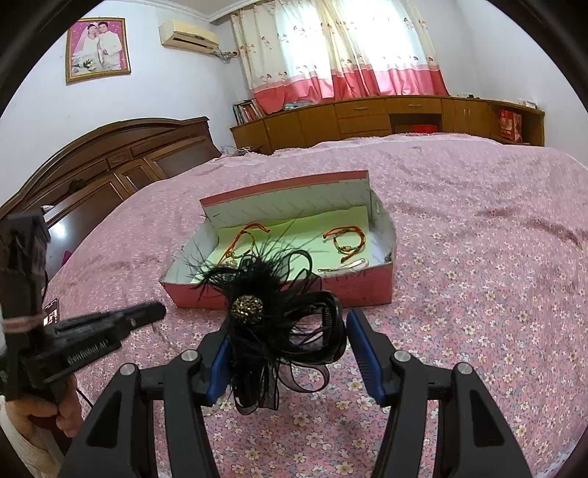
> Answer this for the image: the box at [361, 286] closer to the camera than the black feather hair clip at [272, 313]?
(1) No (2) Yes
1
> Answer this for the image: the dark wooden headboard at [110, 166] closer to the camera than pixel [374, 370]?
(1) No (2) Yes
1
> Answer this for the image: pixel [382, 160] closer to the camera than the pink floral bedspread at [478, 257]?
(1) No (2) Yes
1
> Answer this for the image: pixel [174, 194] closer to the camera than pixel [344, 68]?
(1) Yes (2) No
1
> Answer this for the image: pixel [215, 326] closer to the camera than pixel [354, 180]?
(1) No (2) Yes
2
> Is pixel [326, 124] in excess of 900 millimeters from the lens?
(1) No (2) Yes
2
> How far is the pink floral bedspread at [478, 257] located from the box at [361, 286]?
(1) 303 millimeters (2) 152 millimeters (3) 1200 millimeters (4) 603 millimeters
2
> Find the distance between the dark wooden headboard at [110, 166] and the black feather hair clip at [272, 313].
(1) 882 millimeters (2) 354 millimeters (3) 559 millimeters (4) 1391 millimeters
4
